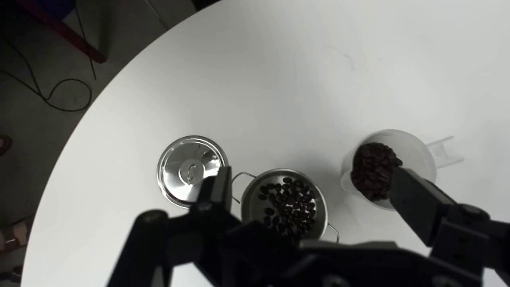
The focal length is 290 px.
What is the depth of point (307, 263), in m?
0.08
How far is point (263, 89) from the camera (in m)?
0.42
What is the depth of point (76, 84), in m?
1.29
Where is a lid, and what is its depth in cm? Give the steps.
Location: (192, 160)
Endpoints: (163, 194), (211, 140)
Span in pixels = √((211 - 163)² + (194 - 140)²) = 72 px
Actual span ≈ 10.1 cm
Distance = focal length · actual span / span in pixels = 290 · 10.1 / 72 = 40.7 cm
